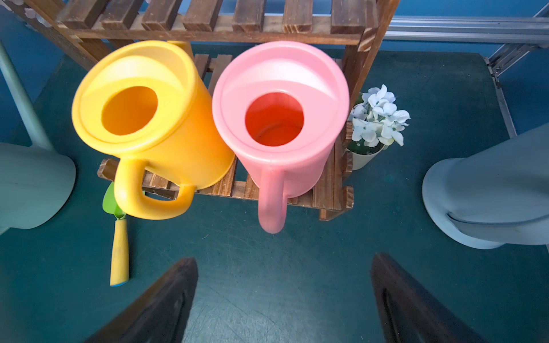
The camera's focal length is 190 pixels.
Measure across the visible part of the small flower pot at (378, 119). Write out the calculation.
Actual size ≈ 8.5 cm
Opposite edges: (359, 102), (385, 149)
Size in the image = √((385 - 359)² + (149 - 102)²) = 54 px
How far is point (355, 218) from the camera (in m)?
0.358
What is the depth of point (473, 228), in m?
0.229
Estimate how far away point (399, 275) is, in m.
0.074
